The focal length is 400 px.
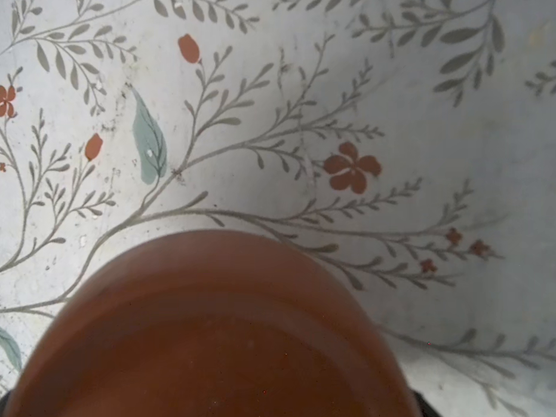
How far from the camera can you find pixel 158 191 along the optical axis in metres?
0.138

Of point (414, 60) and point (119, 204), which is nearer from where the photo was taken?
point (414, 60)

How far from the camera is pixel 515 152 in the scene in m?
0.114

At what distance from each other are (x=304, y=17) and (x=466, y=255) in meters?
0.078

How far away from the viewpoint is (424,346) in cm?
12.5

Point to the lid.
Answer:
[215,367]

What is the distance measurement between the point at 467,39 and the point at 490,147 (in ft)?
0.089

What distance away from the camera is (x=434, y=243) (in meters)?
0.121

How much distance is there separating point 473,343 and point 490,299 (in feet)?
0.041

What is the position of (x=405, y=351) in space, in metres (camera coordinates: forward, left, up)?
(0.126, -0.036, -0.038)

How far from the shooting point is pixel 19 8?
0.143 meters

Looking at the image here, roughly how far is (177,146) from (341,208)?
0.058m

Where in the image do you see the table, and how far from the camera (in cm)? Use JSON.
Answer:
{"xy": [469, 82], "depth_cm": 11.4}

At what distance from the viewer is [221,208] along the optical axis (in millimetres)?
134

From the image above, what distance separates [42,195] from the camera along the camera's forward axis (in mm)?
150

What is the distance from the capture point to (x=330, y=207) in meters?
0.126

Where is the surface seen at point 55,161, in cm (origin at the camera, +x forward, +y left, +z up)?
(14.7, 8.8, 1.8)

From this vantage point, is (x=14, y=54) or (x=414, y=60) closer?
(x=414, y=60)
